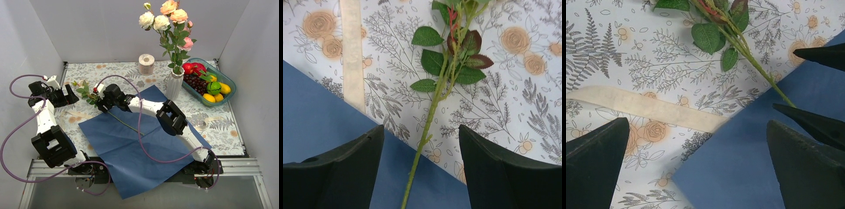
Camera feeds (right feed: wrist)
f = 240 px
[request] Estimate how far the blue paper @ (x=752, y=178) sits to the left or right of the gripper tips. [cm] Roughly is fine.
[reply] Right: 8 centimetres
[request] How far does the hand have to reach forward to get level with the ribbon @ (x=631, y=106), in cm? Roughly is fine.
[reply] Approx. 9 centimetres
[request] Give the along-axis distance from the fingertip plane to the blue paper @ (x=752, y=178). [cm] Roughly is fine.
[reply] Approx. 4 centimetres
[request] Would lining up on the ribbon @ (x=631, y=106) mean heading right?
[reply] No
